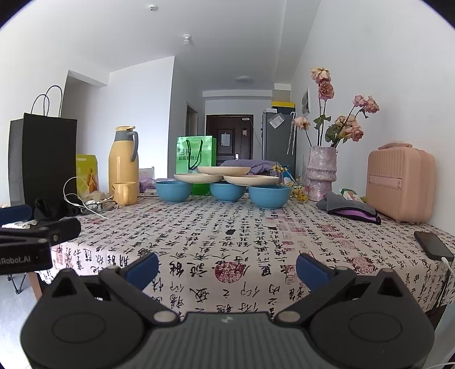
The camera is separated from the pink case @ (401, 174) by 45.6 centimetres.
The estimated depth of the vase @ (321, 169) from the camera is 80.5 centimetres.
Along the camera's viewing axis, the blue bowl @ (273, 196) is 63.2 centimetres out.
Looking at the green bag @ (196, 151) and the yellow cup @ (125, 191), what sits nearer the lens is the yellow cup.
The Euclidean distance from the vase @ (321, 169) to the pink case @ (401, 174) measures 37.4 centimetres.
